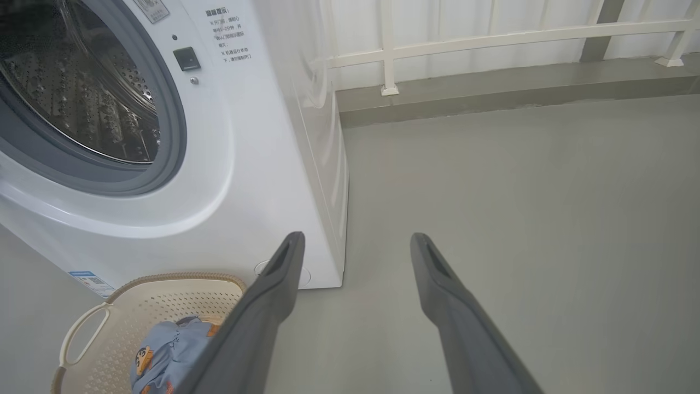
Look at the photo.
The white railing located at column 492, row 38 appears at a camera distance of 0.903 metres.
Between pixel column 152, row 179 and pixel column 165, row 253, the more distant from the lens is pixel column 165, row 253.
The white railing located at column 492, row 38 and pixel column 416, row 34 are 0.255 metres apart.
